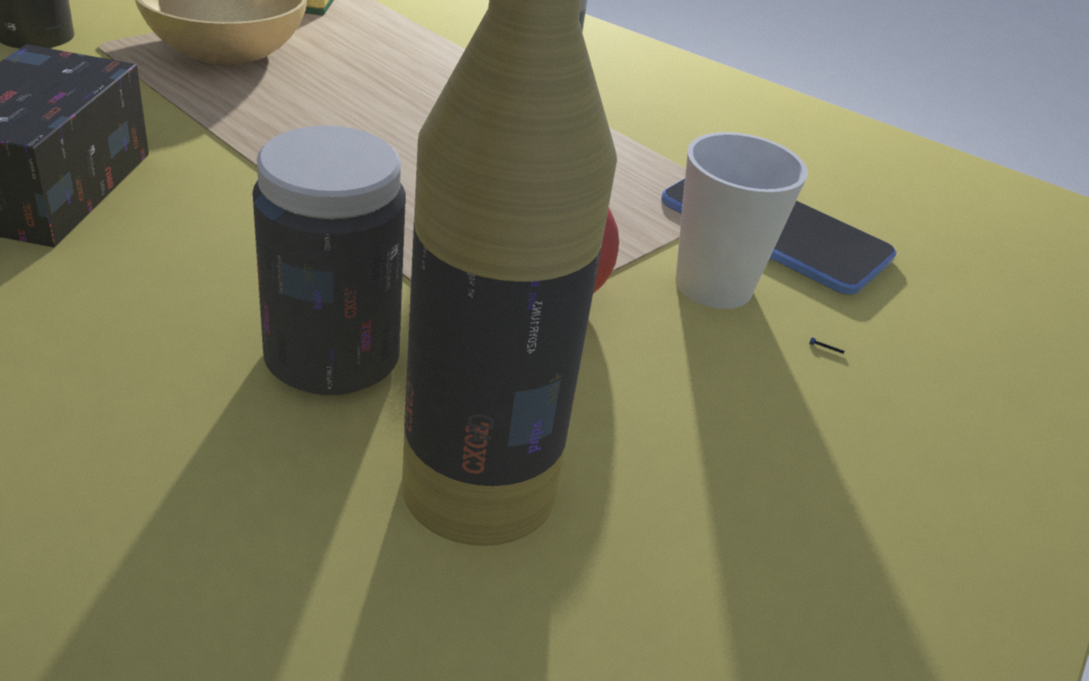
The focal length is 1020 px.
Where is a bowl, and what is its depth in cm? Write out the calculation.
Position in the image: (223, 36)
Opposite edges: (154, 32), (293, 32)
Span in pixels = 293 - 154 = 139 px
Actual span ≈ 10.5 cm
Distance from the camera = focal length × actual span / span in pixels = 1020 × 10.5 / 139 = 77.1 cm
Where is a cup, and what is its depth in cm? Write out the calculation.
Position in the image: (733, 214)
Opposite edges: (686, 295), (759, 137)
Span in pixels = √((759 - 686)² + (295 - 137)²) = 174 px
Actual span ≈ 10.8 cm
Distance from the camera = focal length × actual span / span in pixels = 1020 × 10.8 / 174 = 63.3 cm
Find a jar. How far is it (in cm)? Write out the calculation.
Position in the image: (329, 257)
Opposite edges: (329, 126), (329, 394)
Span in pixels = 394 - 126 = 268 px
Actual span ≈ 13.6 cm
Distance from the camera = focal length × actual span / span in pixels = 1020 × 13.6 / 268 = 51.8 cm
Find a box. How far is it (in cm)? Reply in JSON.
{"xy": [64, 139], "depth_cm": 59.8}
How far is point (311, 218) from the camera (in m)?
0.470
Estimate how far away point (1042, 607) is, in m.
0.482
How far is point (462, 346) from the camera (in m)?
0.401
